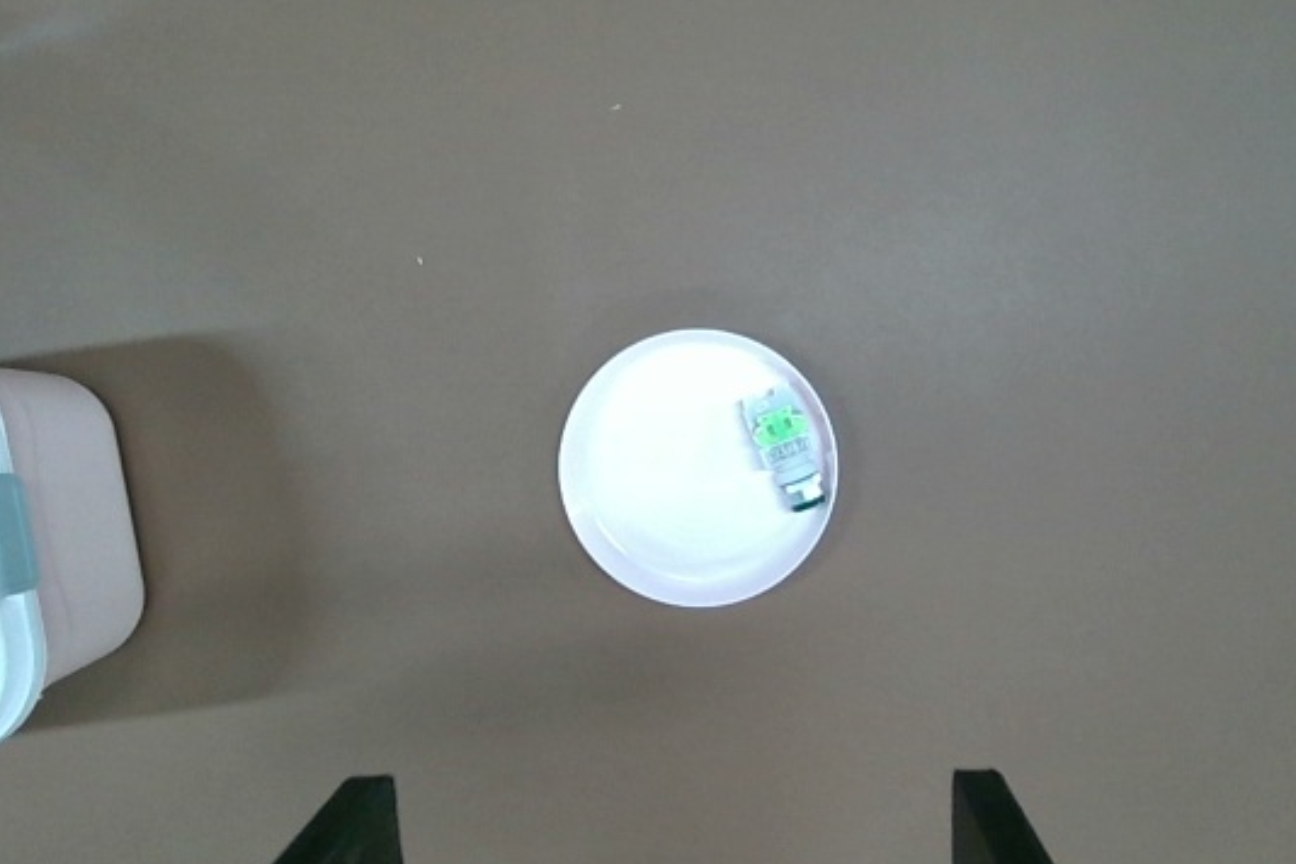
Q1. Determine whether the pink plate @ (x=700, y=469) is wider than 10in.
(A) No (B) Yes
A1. (A) No

